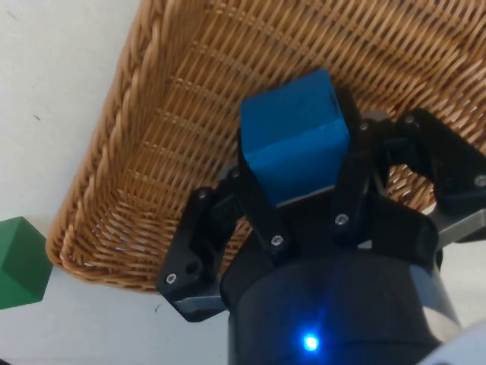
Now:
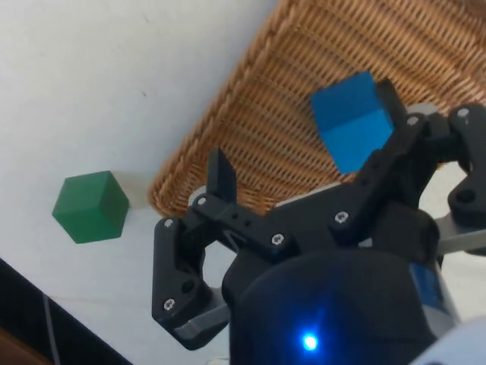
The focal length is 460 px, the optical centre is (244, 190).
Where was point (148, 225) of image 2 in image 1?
hidden
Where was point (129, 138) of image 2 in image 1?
[35, 174]
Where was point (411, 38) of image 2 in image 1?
[390, 10]
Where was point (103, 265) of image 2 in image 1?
[49, 322]
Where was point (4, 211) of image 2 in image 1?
out of view
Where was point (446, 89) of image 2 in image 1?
[449, 79]
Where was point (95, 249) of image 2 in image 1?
[34, 304]
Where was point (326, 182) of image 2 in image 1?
hidden
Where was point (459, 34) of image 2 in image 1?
[460, 0]
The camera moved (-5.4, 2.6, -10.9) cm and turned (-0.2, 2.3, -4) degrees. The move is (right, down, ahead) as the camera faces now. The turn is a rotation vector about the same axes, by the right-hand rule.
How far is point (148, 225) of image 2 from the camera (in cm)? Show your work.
Match in image 1: hidden, so can't triangulate
Depth by eye ≈ 53.4 cm
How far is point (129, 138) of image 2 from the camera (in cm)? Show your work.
Match in image 1: (35, 174)
Lens distortion: small
Corrected for the turn = (35, 174) rotated by (0.2, -2.3, 4) degrees = (14, 157)
Parallax in x = 14 − 129 = -115 px
Pixels from centre = 14 − 244 = -230 px
Depth = (focal length × move right − pixels from centre × move ahead) / parallax = (460 × (-5.4) − (-230) × (-10.9)) / (-115) = (-2484 − 2507) / (-115) = -4991 / (-115) = 43.4 cm
